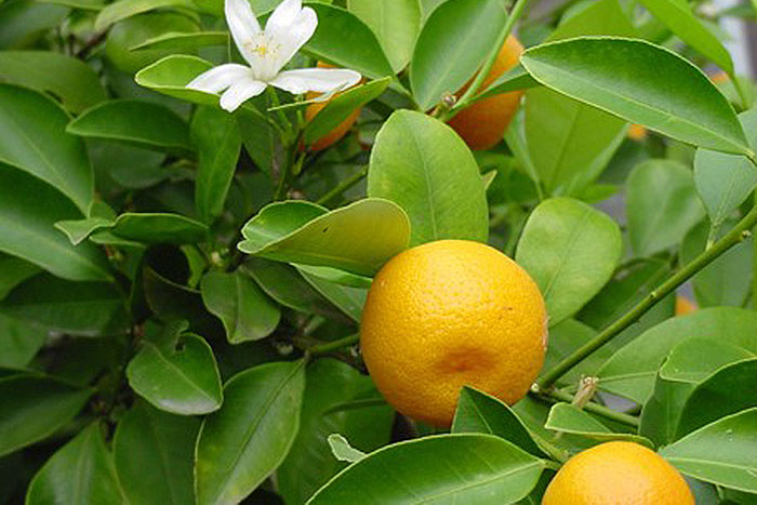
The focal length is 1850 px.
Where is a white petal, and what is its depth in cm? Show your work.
Location: (316, 80)
Edge pixels: (270, 82), (359, 79)
Size in the image = sqrt((359 - 270)^2 + (82 - 79)^2) = 89 px
Actual size: about 2.1 cm
Depth = focal length * actual size / size in the image = 1850 * 2.1 / 89 = 43.7 cm
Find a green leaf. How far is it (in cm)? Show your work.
Location: (641, 89)
Edge pixels: (531, 48), (743, 132)
Size in the image = sqrt((743 - 531)^2 + (132 - 48)^2) = 228 px
Actual size: about 5.2 cm
Depth = focal length * actual size / size in the image = 1850 * 5.2 / 228 = 42.2 cm
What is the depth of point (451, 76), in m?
0.481
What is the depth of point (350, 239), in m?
0.414
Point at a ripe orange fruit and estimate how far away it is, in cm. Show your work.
Location: (451, 329)
Edge pixels: (362, 353), (542, 301)
Size in the image = sqrt((542 - 362)^2 + (353 - 301)^2) = 187 px
Actual size: about 4.2 cm
Depth = focal length * actual size / size in the image = 1850 * 4.2 / 187 = 41.6 cm
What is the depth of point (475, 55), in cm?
48.7
